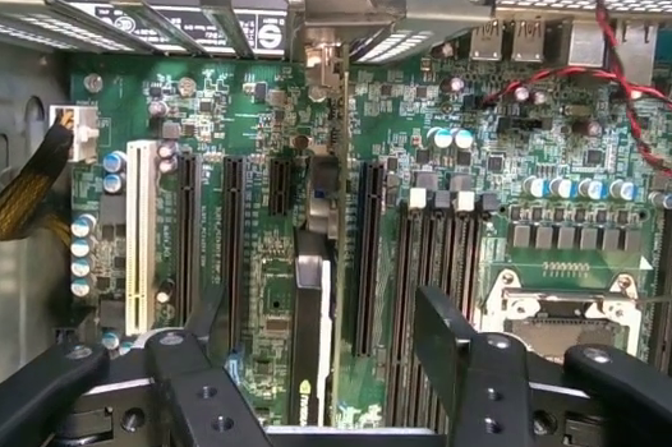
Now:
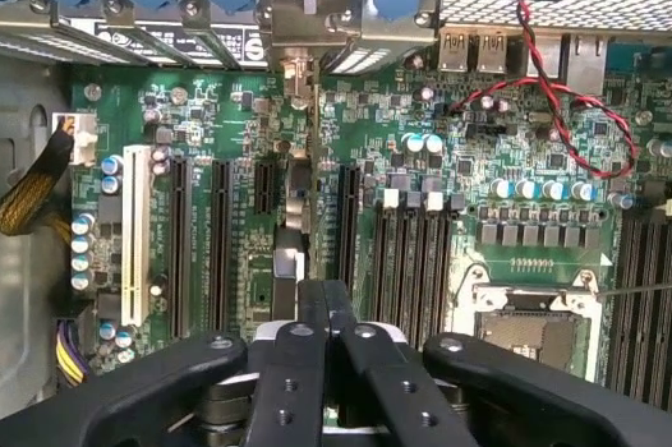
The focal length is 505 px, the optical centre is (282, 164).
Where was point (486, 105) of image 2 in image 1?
[520, 97]
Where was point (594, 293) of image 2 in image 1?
[634, 299]
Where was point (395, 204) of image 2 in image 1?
[422, 205]
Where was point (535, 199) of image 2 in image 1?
[571, 199]
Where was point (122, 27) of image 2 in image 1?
[127, 4]
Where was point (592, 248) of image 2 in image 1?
[632, 251]
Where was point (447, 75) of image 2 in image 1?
[478, 65]
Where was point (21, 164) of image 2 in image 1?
[15, 161]
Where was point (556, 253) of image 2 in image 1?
[593, 256]
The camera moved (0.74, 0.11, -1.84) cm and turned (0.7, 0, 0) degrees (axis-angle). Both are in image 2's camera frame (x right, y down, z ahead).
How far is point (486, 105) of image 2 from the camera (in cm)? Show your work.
In image 1: (520, 97)
Lens distortion: small
With the camera's turn undone = (520, 97) rotated by (-0.7, 0, 0) degrees = (520, 103)
Parallax in x = 520 - 486 = 34 px
Pixels from centre = 520 - 282 = 238 px
Depth = (focal length * move right - pixels from centre * move ahead) / parallax = (505 * 0.74 - 238 * (-1.84)) / 34 = (373.7 - (-437.92)) / 34 = 811.62 / 34 = 23.9 cm
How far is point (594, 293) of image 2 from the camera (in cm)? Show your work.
In image 1: (634, 299)
Lens distortion: small
With the camera's turn undone = (634, 299) rotated by (-0.7, 0, 0) degrees = (635, 306)
Parallax in x = 635 - 594 = 41 px
Pixels from centre = 635 - 282 = 353 px
Depth = (focal length * move right - pixels from centre * move ahead) / parallax = (505 * 0.74 - 353 * (-1.84)) / 41 = (373.7 - (-649.52)) / 41 = 1023.22 / 41 = 25.0 cm
